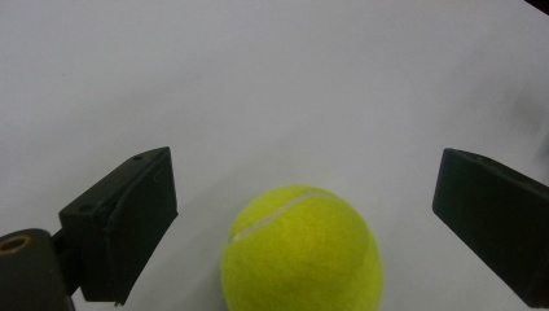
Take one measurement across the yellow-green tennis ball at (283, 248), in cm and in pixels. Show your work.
Actual span ≈ 5.8 cm
Edges: (225, 248), (377, 248)
Span in the image = 377 - 225 = 152 px
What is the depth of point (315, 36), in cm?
24.1
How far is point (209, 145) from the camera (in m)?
0.176
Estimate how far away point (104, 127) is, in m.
0.168
